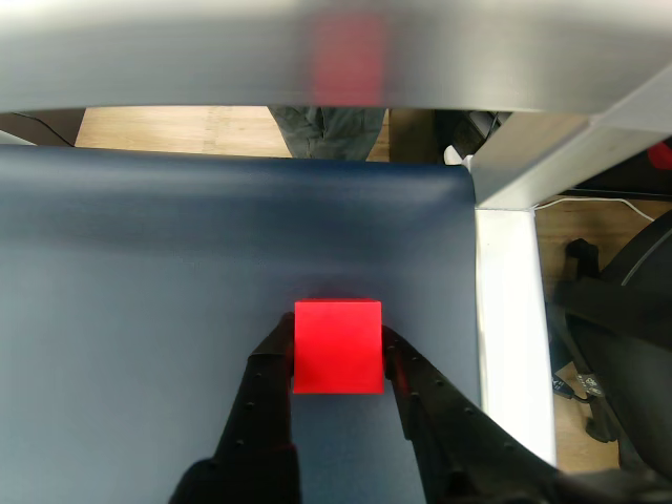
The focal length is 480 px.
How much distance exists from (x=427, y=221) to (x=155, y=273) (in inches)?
4.68

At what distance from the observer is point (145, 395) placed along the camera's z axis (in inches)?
7.27

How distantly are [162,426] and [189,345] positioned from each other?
0.126ft

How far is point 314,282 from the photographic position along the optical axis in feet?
0.640

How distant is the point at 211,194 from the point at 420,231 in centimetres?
9.1

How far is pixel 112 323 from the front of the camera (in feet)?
0.627

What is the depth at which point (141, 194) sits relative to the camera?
7.98 inches

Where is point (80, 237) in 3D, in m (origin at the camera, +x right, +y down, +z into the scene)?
(-0.114, 0.000, 0.199)

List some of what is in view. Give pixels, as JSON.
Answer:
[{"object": "red cube", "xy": [336, 344]}]

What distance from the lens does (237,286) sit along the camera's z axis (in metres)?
0.195

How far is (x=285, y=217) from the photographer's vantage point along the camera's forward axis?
201mm

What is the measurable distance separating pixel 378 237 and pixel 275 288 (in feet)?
0.156

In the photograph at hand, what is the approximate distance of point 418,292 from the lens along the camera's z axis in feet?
0.641

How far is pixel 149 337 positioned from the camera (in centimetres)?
19.0

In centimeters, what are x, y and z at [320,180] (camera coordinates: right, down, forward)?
(-0.2, -2.5, 20.4)
